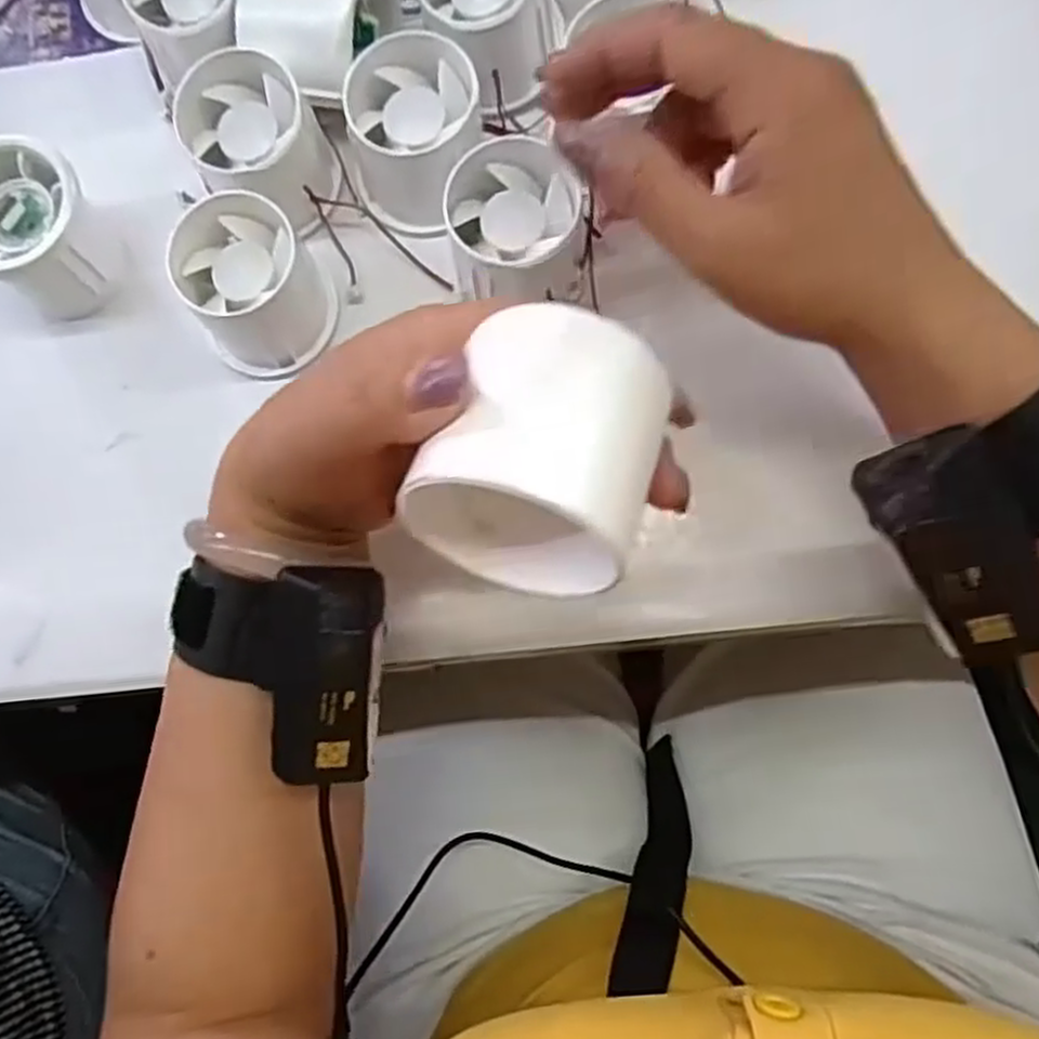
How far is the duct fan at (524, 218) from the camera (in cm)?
32.8
